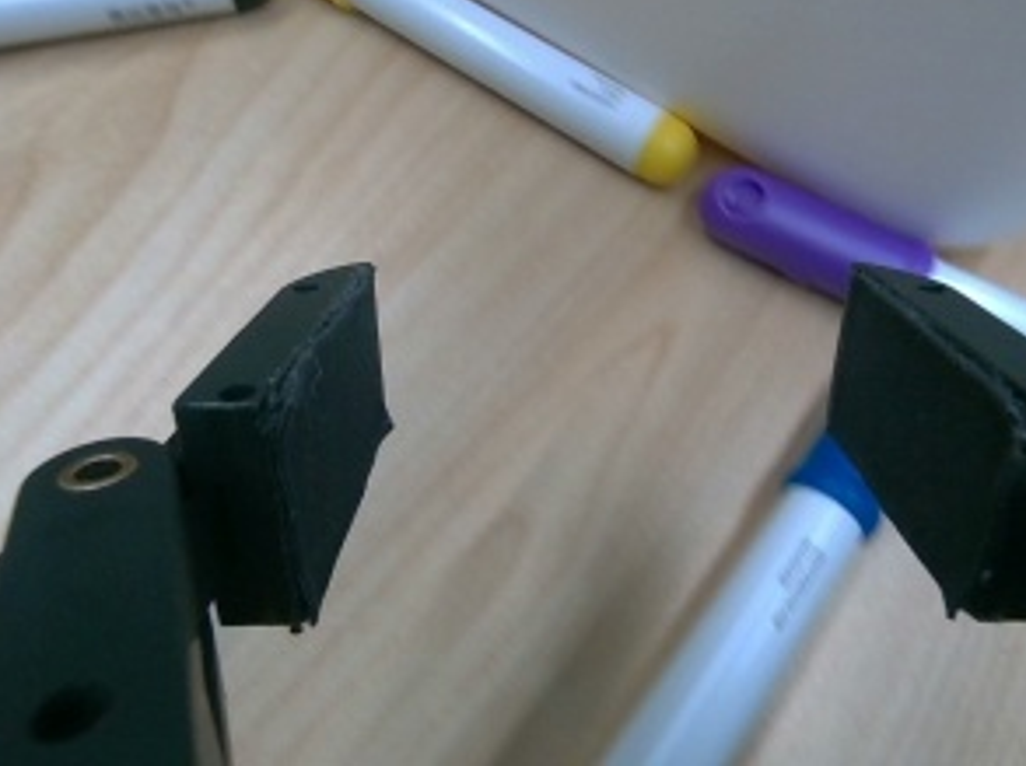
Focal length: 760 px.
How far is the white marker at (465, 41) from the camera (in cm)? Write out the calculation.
Physical size: about 1.4 cm
Opposite edges: (452, 64), (484, 9)
Size in pixels = sqrt((484 - 452)^2 + (64 - 9)^2) = 64 px
Depth = focal length * physical size / size in pixels = 760 * 1.4 / 64 = 16.6 cm
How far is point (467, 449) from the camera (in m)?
0.141
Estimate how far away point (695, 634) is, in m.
0.129
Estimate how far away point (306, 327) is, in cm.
8.7
